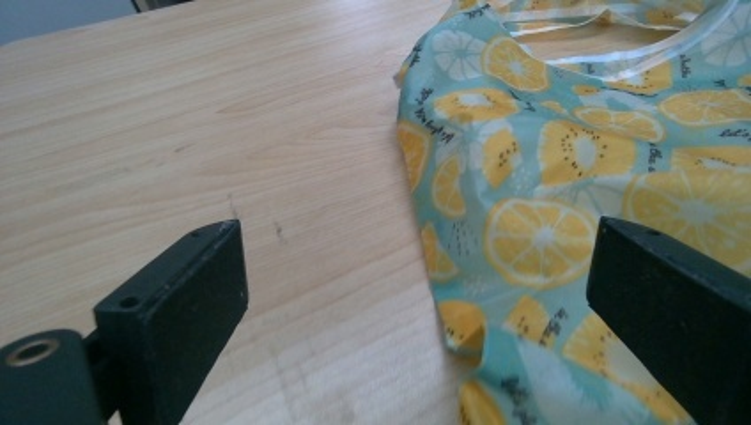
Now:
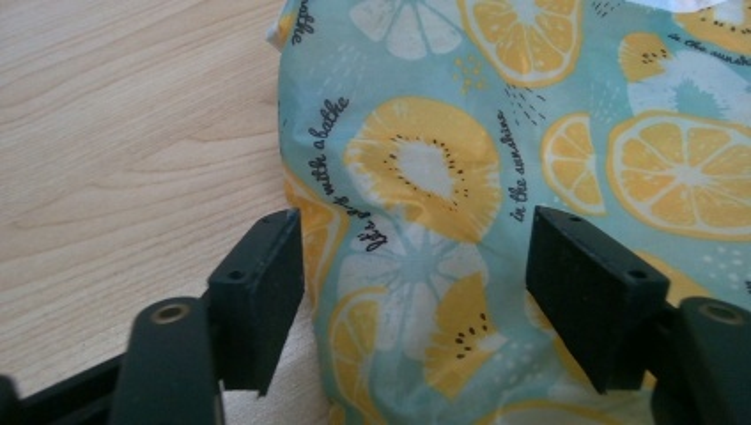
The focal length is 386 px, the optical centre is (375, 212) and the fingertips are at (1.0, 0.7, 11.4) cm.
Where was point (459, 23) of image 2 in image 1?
[479, 70]
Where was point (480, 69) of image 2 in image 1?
[497, 82]
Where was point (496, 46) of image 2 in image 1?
[502, 77]
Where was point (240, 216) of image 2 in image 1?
[366, 159]
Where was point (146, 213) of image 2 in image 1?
[316, 156]
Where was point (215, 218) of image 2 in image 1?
[353, 159]
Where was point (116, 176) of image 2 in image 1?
[300, 140]
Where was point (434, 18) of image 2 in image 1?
[468, 66]
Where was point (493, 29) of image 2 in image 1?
[499, 73]
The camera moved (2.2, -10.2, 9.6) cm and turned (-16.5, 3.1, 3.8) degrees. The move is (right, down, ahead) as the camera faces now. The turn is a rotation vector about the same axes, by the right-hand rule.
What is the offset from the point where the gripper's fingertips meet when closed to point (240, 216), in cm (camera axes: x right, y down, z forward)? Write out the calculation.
Same point in image 1: (366, 159)
Lens distortion: small
With the camera's turn undone = (366, 159) rotated by (16.5, -3.1, -3.8) degrees = (335, 39)
Disparity in y = 39 − 216 = -177 px
Pixels from centre = 39 − 212 = -173 px
Depth = (focal length × move down − pixels from centre × move ahead) ÷ disparity = (386 × (-10.2) − (-173) × 9.6) ÷ (-177) = (-3937.2 − (-1660.8)) ÷ (-177) = -2276.4 ÷ (-177) = 12.9 cm
Right of the camera = (x − centre x) × depth ÷ focal length = (240 − 375) × 12.9 ÷ 386 = -4.5 cm
Down from the camera = (y − centre y) × depth ÷ focal length = (216 − 212) × 12.9 ÷ 386 = 0.1 cm
Offset = (right, down, depth) − fingertips = (-4.5, 0.1, 12.9) − (1.0, 0.7, 11.4) = (-5.5, -0.6, 1.5) cm
Between the fingers? no
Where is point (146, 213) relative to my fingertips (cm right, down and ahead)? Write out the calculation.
Same point in image 1: (316, 156)
Lens distortion: small
With the camera's turn undone = (316, 156) rotated by (16.5, -3.1, -3.8) degrees = (280, 38)
Disparity in y = 38 − 213 = -175 px
Pixels from centre = 38 − 212 = -174 px
Depth = (focal length × move down − pixels from centre × move ahead) ÷ disparity = (386 × (-10.2) − (-174) × 9.6) ÷ (-175) = (-3937.2 − (-1670.4)) ÷ (-175) = -2266.8 ÷ (-175) = 13.0 cm
Right of the camera = (x − centre x) × depth ÷ focal length = (146 − 375) × 13.0 ÷ 386 = -7.7 cm
Down from the camera = (y − centre y) × depth ÷ focal length = (213 − 212) × 13.0 ÷ 386 = 0.0 cm
Offset = (right, down, depth) − fingertips = (-7.7, 0.0, 13.0) − (1.0, 0.7, 11.4) = (-8.7, -0.7, 1.6) cm
Between the fingers? no
